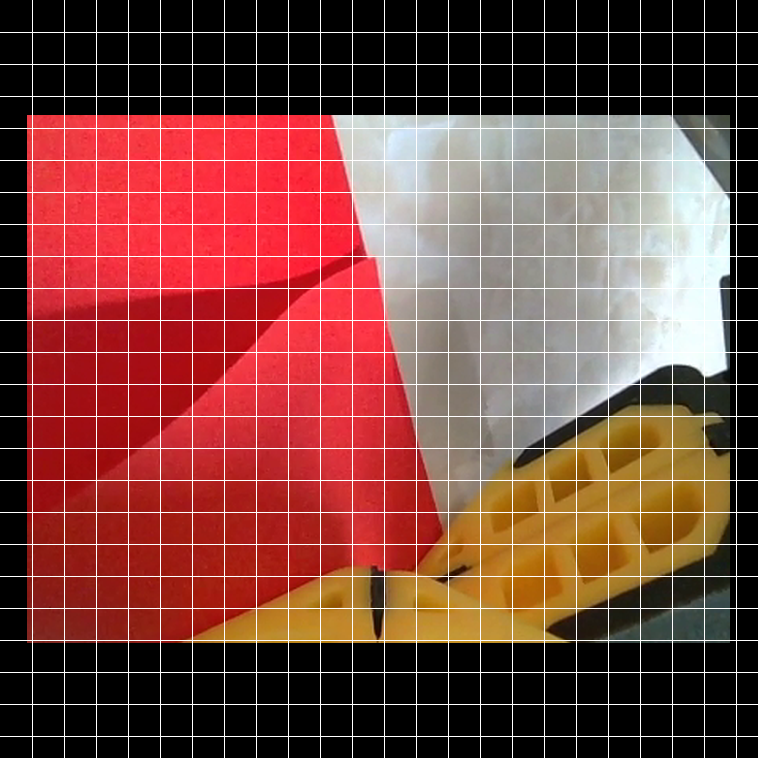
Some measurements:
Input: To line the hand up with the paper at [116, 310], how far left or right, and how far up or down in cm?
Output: 3.3 to the left, 4.5 up
